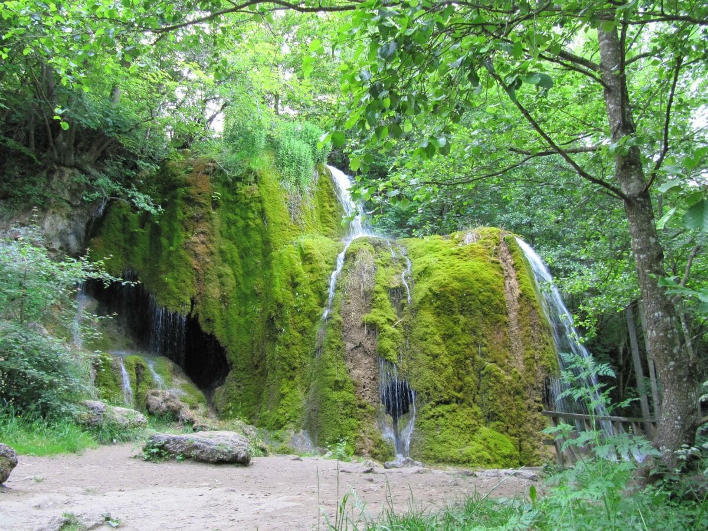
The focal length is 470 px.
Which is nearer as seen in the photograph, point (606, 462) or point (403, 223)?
point (606, 462)

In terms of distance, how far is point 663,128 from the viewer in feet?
15.2

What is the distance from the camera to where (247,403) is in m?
10.6

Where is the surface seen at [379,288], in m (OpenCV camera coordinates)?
(0.55, 0.51, 10.38)

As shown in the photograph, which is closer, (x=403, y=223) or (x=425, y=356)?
(x=425, y=356)

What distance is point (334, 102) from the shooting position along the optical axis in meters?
15.6

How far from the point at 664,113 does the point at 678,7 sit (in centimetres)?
134

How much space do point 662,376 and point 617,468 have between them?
136 cm

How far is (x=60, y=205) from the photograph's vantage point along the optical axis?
473 inches

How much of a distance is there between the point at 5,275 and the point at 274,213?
660 centimetres

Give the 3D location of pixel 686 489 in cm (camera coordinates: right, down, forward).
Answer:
(226, 152, 322)

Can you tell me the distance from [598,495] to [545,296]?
8655 millimetres

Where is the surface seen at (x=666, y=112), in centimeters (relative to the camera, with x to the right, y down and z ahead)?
(228, -111, 344)

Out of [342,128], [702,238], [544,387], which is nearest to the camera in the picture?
[342,128]

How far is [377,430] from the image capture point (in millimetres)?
8797

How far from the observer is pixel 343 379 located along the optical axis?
9.27 metres

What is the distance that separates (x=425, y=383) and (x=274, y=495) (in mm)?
4490

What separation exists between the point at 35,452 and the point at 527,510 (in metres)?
6.24

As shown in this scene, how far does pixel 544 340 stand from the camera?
9.29 meters

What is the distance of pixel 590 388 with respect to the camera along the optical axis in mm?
2916

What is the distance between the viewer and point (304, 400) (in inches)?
374

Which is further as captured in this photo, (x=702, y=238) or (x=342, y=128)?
(x=702, y=238)

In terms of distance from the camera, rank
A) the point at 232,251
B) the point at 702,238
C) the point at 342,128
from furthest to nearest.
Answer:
the point at 232,251 > the point at 702,238 > the point at 342,128
